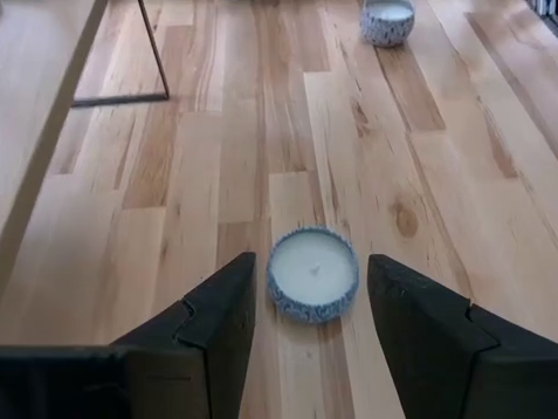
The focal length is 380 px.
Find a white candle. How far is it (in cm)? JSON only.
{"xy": [312, 256], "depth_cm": 26.3}
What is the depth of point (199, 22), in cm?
49.3
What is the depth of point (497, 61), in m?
0.437
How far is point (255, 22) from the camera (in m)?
0.492
